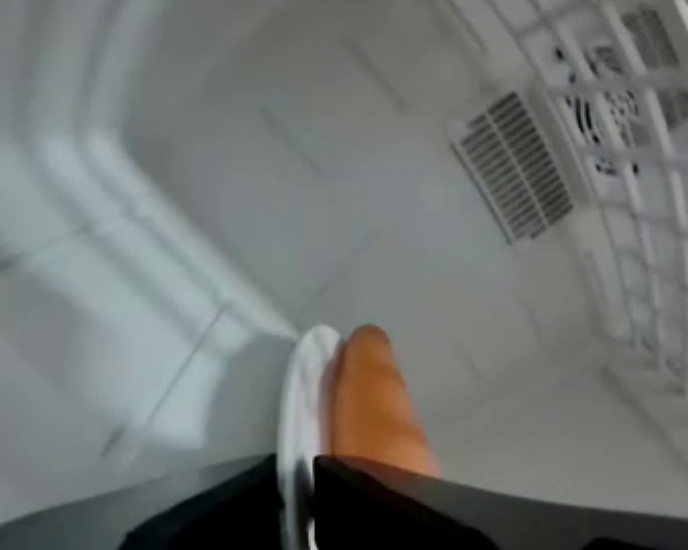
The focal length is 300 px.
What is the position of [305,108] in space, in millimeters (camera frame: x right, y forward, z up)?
(-19, 157, 91)

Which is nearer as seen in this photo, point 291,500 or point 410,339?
point 291,500

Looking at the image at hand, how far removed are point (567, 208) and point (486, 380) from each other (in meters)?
0.14

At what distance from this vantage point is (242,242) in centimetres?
17.8

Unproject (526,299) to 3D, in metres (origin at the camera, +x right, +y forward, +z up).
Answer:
(0.126, 0.199, -0.015)

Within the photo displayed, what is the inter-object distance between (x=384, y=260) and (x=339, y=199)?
0.04m

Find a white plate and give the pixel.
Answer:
(305,441)

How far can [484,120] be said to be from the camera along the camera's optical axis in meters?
0.16

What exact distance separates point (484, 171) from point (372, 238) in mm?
76

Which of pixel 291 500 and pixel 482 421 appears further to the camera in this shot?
pixel 482 421

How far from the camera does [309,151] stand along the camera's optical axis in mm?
164

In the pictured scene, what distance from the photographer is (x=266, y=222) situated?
0.18m

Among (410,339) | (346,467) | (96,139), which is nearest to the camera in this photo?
(346,467)

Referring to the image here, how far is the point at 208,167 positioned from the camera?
0.534 ft

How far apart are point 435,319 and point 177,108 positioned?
0.674ft

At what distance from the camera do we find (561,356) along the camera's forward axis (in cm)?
21.6

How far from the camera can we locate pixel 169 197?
0.17m

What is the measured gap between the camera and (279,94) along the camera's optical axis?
0.15m
